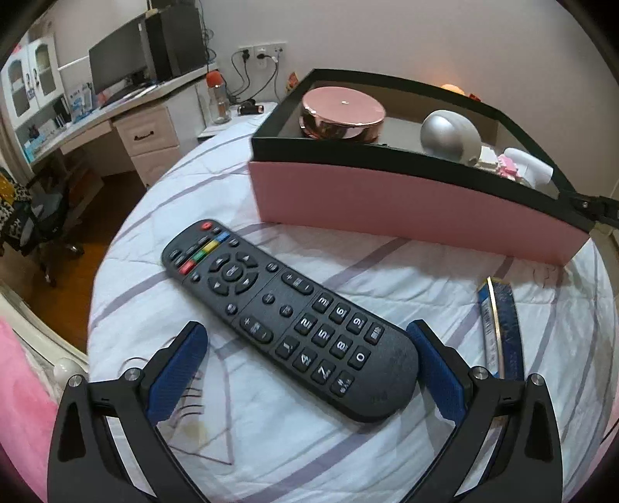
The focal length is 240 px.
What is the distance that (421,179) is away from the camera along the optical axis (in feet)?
0.345

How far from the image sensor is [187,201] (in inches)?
6.38

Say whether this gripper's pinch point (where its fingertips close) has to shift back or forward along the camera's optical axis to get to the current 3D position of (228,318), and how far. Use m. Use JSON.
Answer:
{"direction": "back", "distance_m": 0.034}

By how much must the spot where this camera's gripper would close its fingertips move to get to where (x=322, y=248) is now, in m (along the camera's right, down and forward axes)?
(0.011, -0.038, 0.001)

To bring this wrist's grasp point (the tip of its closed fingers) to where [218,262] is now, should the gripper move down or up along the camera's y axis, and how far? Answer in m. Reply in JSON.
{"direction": "up", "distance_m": 0.031}

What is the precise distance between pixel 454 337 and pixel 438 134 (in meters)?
0.116

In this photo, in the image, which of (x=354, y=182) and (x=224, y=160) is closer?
(x=354, y=182)

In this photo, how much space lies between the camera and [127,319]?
10.4 centimetres

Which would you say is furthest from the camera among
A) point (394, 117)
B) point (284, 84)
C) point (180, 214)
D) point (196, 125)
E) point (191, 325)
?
point (284, 84)

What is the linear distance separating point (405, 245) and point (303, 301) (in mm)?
73

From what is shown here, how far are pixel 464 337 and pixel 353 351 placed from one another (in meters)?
0.063

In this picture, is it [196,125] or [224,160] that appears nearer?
[224,160]

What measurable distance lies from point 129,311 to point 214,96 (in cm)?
105.0

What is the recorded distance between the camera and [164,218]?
0.152 meters

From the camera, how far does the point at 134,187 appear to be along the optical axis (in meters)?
1.446

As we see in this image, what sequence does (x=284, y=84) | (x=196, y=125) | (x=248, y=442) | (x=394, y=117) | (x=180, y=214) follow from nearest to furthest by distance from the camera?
(x=248, y=442) → (x=180, y=214) → (x=394, y=117) → (x=196, y=125) → (x=284, y=84)

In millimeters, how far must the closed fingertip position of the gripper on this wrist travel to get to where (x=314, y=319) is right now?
37

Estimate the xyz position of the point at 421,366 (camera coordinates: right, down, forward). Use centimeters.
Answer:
(5.0, 4.8, 8.5)

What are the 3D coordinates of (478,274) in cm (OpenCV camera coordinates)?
(10.8, 1.3, 11.8)

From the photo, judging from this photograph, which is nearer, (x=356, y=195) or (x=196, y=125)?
(x=356, y=195)

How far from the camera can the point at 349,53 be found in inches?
32.38

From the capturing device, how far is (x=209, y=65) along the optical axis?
0.818m

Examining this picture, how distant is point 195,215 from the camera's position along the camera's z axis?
0.151m

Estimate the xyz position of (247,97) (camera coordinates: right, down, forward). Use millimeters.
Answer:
(-296, -837, 1051)

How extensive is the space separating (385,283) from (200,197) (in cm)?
14.0

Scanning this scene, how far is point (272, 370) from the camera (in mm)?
92

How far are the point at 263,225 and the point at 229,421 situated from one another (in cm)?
11.0
